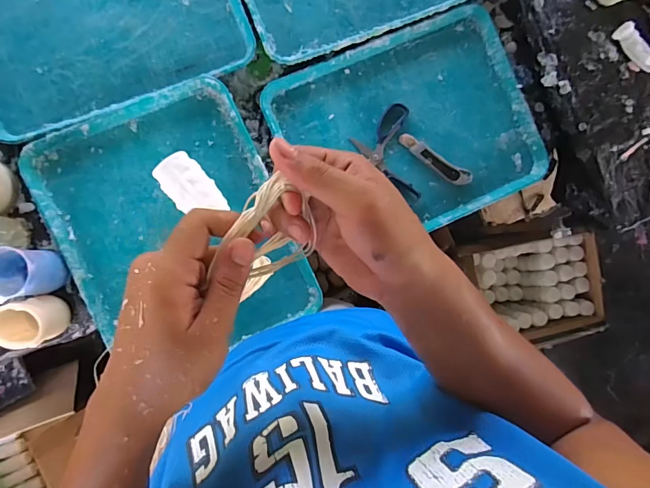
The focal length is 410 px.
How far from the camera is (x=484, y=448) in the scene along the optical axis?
29.3 cm

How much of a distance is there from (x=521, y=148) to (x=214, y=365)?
693mm

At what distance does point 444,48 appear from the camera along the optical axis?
2.382 ft

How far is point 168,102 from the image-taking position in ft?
2.208

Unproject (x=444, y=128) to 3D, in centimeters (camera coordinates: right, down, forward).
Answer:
(21.5, -20.8, 72.4)

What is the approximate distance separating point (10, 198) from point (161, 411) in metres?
0.578

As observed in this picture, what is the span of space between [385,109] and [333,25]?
17.1 cm

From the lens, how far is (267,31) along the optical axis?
0.694m

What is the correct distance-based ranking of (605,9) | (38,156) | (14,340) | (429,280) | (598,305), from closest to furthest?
(429,280) → (14,340) → (38,156) → (605,9) → (598,305)

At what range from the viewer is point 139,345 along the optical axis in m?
0.242

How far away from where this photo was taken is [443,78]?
722 millimetres

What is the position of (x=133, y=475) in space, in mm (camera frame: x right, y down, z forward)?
(-122, 148, 262)

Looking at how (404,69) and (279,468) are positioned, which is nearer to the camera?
(279,468)

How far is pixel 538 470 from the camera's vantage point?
257 mm

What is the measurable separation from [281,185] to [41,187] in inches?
23.10

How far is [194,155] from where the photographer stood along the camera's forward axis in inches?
26.88

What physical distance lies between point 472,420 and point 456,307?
10.4 cm

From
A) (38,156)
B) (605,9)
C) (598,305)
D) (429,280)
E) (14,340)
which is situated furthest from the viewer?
(598,305)

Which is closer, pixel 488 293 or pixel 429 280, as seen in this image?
pixel 429 280

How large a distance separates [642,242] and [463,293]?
1620 mm

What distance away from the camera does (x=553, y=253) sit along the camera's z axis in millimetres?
1239

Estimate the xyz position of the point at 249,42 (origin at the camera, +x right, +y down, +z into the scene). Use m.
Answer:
(-0.126, -0.339, 0.685)

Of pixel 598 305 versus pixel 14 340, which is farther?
pixel 598 305
